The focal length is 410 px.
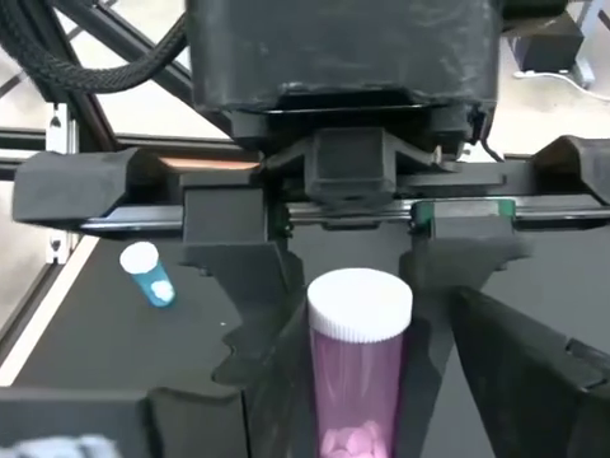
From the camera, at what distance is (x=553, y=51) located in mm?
2133

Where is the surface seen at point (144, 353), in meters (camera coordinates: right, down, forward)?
(-0.131, 0.102, 0.348)

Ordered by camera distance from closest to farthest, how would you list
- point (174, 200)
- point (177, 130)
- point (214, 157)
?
point (174, 200) → point (214, 157) → point (177, 130)

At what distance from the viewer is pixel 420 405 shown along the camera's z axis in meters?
0.11

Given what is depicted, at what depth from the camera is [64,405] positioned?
0.119 feet

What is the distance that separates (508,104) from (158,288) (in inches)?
84.78

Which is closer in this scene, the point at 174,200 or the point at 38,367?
the point at 174,200

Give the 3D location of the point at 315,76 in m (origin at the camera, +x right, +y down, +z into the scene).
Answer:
(0.002, -0.025, 0.069)

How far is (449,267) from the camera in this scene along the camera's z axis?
0.348 ft

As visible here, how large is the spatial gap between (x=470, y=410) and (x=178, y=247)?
301mm

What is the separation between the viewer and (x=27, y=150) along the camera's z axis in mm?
523

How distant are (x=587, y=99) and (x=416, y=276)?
97.93 inches

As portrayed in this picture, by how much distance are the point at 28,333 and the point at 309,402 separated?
0.35 m

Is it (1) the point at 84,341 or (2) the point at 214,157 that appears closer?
(1) the point at 84,341

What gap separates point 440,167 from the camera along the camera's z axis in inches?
4.47

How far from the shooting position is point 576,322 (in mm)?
336

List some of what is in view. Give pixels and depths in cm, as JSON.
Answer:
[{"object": "pink bottle", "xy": [357, 369], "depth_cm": 9.9}]

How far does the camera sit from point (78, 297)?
389 mm
